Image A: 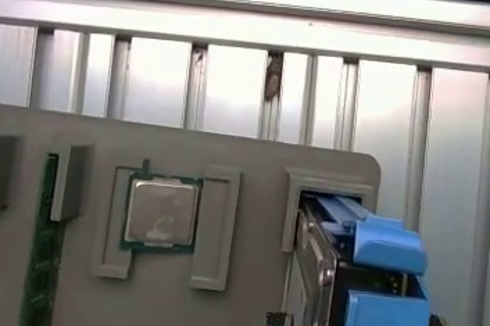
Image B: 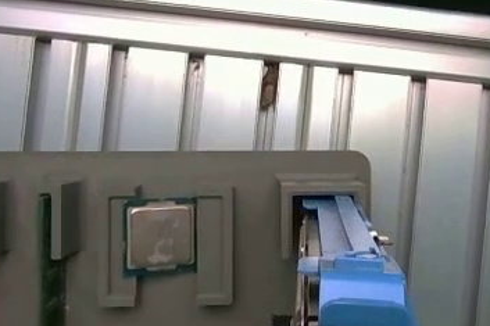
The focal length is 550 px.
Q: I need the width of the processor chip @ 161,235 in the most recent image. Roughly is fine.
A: The processor chip @ 161,235 in the most recent image measures 3 cm across.
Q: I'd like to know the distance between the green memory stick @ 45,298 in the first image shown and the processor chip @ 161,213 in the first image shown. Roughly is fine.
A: Measured in 3D, the distance from the green memory stick @ 45,298 in the first image shown to the processor chip @ 161,213 in the first image shown is 7 cm.
